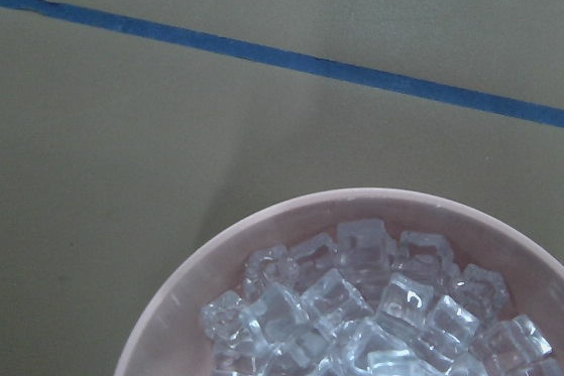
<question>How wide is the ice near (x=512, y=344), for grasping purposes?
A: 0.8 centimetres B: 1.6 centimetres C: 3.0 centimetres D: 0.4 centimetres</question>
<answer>C</answer>
